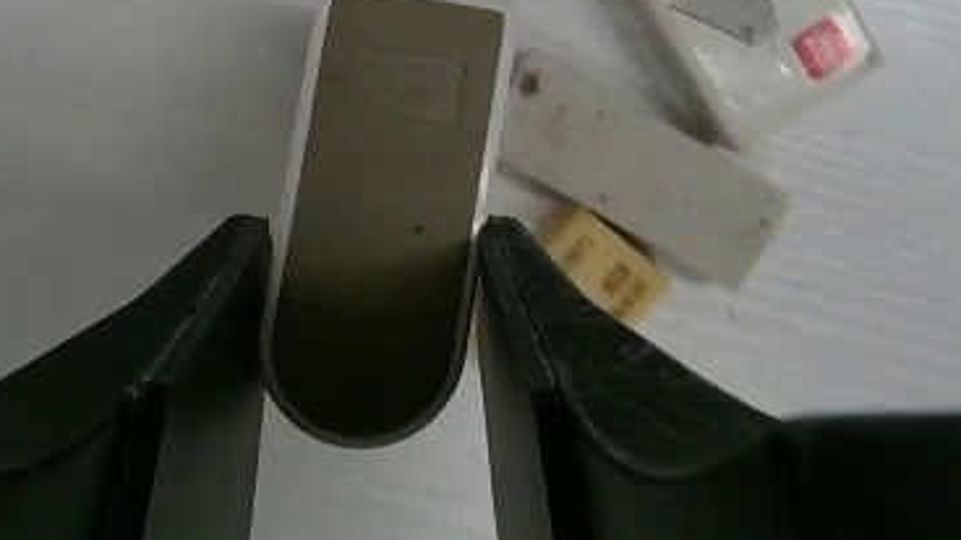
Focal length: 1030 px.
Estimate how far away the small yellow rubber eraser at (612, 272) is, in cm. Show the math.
Physical size ≈ 2.4 cm
Opposite edges: (553, 213), (649, 309)
Size in the image = sqrt((649 - 553)^2 + (309 - 213)^2) = 136 px
Distance from the camera = focal length * physical size / size in the image = 1030 * 2.4 / 136 = 18.2 cm
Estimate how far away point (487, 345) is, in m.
0.13
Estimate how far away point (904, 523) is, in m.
0.03
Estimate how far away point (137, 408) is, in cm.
8.1
